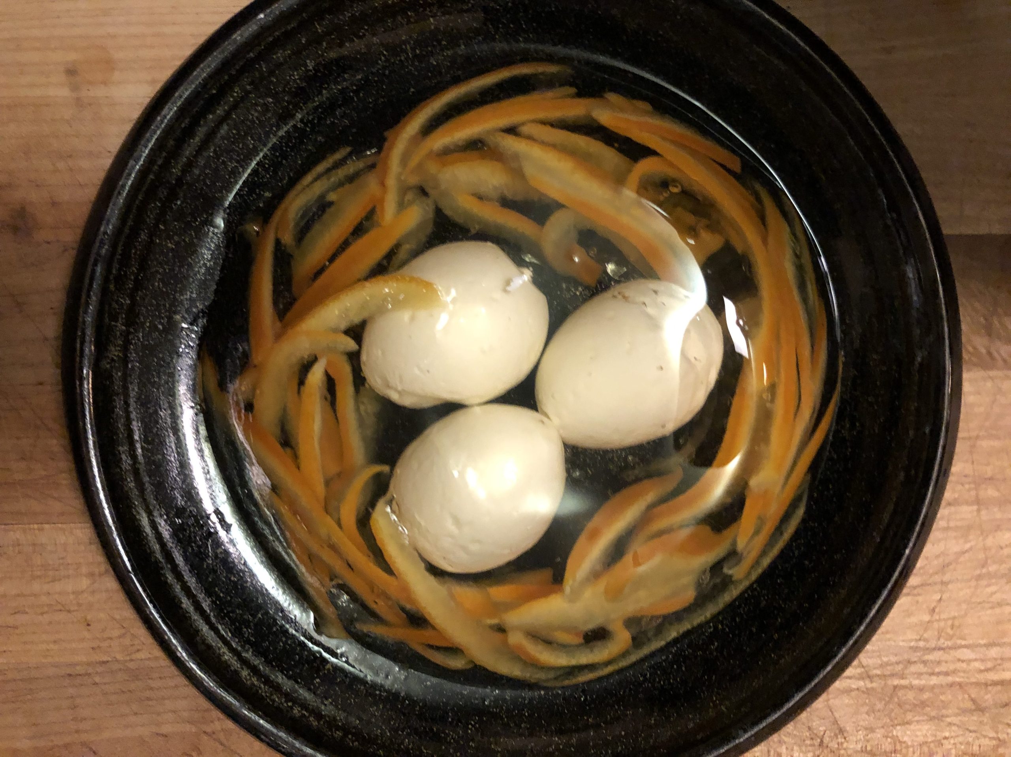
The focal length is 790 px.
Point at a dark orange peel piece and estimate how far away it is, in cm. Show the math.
Position in the image: (570, 651)
Edge pixels: (513, 651), (631, 645)
Span in pixels = sqrt((631 - 513)^2 + (651 - 645)^2) = 118 px
True span ≈ 3.4 cm
Distance from the camera = focal length * true span / span in pixels = 790 * 3.4 / 118 = 22.8 cm
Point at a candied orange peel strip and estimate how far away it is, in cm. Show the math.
Position in the image: (604, 206)
Edge pixels: (495, 134), (703, 281)
Span in pixels = sqrt((703 - 495)^2 + (281 - 134)^2) = 255 px
True span ≈ 7.4 cm
Distance from the camera = focal length * true span / span in pixels = 790 * 7.4 / 255 = 22.9 cm
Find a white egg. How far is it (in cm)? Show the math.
Position in the image: (630, 367)
Edge pixels: (547, 416), (715, 316)
Span in pixels = sqrt((715 - 547)^2 + (416 - 316)^2) = 196 px
True span ≈ 5.4 cm
Distance from the camera = focal length * true span / span in pixels = 790 * 5.4 / 196 = 21.8 cm
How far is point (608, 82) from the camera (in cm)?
22.9
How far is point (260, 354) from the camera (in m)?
0.234
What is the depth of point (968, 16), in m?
0.222
